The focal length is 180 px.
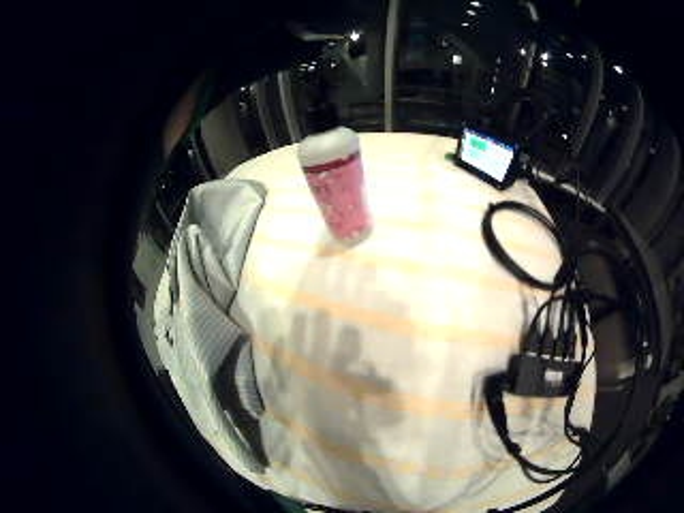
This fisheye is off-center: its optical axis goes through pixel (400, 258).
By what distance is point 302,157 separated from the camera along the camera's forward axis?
0.11m

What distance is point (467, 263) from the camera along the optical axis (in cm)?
19.8

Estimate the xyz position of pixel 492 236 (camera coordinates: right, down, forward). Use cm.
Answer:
(11.9, -2.9, 20.7)

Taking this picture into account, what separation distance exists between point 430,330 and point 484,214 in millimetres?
193

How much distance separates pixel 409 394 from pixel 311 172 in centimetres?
20.8

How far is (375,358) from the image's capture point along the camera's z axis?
14.0 centimetres

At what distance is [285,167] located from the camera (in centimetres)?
36.8

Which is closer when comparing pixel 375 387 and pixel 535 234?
pixel 375 387

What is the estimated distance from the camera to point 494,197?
274 millimetres

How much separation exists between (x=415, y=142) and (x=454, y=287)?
431 mm

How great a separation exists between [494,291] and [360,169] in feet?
0.62

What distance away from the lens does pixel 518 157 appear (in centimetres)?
22.8

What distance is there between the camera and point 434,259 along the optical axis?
0.20 meters

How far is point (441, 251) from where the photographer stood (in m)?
0.21

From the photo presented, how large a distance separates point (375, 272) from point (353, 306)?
0.145ft

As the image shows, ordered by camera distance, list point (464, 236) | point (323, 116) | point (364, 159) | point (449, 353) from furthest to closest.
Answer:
point (364, 159) > point (464, 236) > point (449, 353) > point (323, 116)

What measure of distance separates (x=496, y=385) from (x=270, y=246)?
317mm

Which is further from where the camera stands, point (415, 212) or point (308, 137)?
point (415, 212)

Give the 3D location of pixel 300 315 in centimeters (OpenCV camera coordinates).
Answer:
(-10.5, 5.9, 15.8)

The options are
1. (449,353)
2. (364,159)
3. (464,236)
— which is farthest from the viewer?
(364,159)

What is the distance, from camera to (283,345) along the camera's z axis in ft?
0.45

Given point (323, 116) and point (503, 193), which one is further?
point (503, 193)

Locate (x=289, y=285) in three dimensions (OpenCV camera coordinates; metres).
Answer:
(-0.130, 0.031, 0.176)
